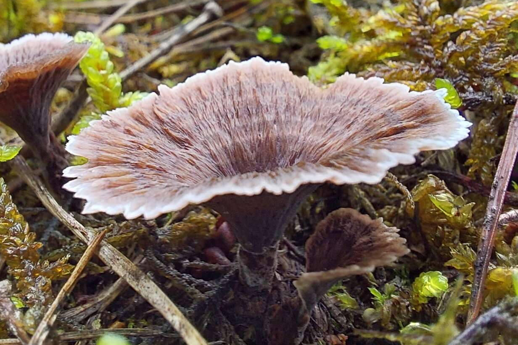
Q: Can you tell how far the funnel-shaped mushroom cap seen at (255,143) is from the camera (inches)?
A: 3.1
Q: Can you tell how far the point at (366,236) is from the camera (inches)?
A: 2.8
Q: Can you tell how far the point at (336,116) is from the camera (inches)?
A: 3.0
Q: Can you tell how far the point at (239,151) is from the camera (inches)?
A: 3.1
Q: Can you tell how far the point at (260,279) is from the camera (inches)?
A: 2.9
